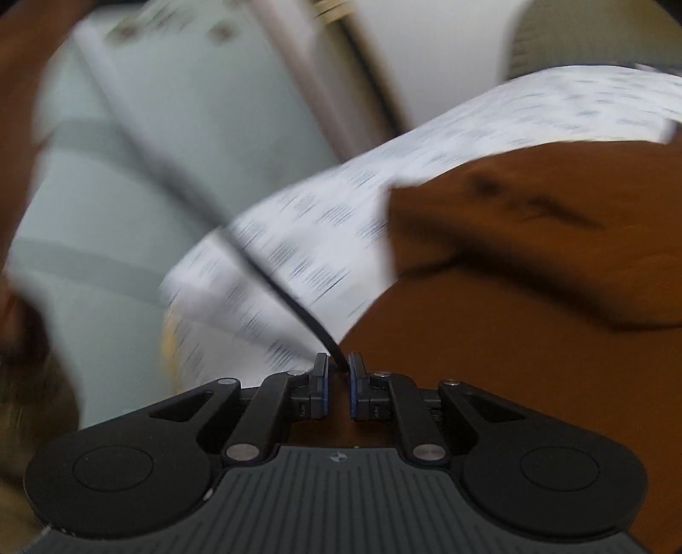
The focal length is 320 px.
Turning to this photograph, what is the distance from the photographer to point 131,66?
1.639ft

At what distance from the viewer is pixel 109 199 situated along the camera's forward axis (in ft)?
1.730

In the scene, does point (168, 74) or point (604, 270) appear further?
point (168, 74)

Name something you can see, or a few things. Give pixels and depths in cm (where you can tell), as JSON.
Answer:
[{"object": "frosted glass door", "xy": [220, 121]}, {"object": "brown sweater", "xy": [533, 341]}, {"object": "white printed bed sheet", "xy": [320, 222], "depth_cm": 33.3}, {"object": "thin black cable", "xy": [273, 273]}]

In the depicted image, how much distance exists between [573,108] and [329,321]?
0.426 meters

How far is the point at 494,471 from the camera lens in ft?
0.157

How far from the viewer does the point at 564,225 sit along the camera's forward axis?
0.173m

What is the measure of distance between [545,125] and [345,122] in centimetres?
105.7

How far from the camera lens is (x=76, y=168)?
459 mm

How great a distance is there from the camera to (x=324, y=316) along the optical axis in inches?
9.22

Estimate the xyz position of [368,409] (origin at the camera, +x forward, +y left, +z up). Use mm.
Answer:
(93, -10, -38)

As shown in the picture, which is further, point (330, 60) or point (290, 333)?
point (330, 60)

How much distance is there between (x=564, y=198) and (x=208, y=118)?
2.668 feet

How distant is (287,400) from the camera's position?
0.086 m

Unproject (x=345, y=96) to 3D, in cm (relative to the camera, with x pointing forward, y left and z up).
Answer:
(111.5, -3.0, 76.2)

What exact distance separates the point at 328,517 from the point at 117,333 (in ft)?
2.185

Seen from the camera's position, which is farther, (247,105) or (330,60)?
(330,60)

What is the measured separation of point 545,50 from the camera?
68.8cm
